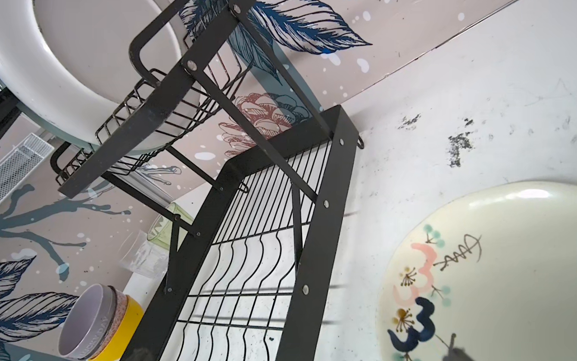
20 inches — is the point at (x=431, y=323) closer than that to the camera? yep
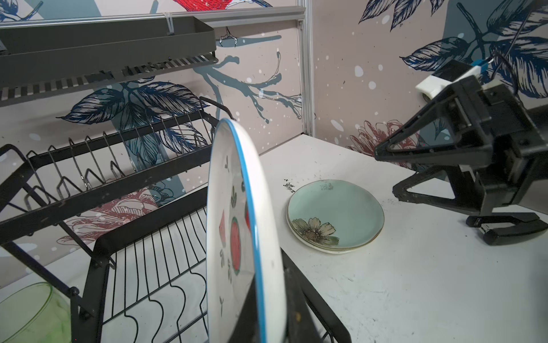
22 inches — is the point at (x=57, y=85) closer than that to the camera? yep
